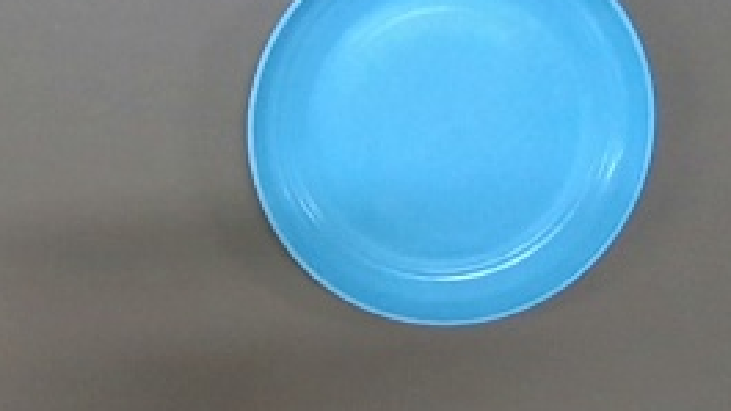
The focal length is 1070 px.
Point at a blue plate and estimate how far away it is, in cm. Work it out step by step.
Pixel: (453, 89)
Endpoints: (249, 124), (652, 124)
Apparent span = 652 - 249 = 403 px
Actual span ≈ 19.5 cm
Distance = focal length * actual span / apparent span = 1070 * 19.5 / 403 = 51.8 cm
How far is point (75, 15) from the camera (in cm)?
53.1
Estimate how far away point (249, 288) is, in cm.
55.8
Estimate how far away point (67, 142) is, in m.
0.543
